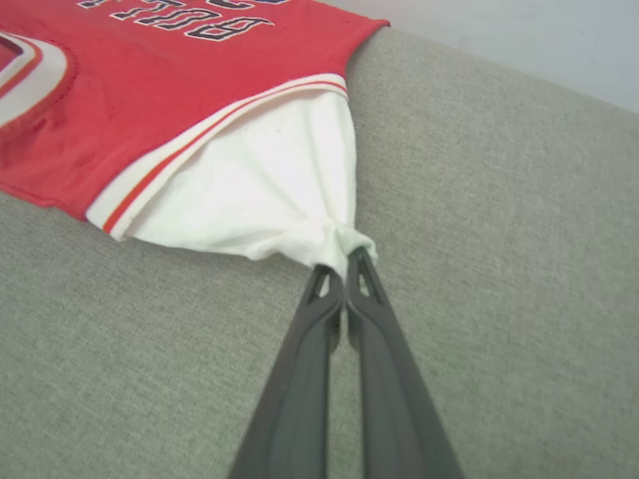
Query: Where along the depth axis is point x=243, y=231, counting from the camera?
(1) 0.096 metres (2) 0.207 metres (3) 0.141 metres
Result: 3
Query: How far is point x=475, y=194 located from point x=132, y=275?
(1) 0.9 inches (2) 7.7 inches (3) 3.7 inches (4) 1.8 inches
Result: 2
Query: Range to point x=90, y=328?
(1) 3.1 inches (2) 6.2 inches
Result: 2
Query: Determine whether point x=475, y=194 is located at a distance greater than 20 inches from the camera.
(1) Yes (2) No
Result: 2
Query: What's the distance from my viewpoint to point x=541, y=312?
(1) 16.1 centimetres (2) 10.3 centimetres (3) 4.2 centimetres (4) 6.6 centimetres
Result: 1
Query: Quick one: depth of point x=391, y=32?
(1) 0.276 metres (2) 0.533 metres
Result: 1
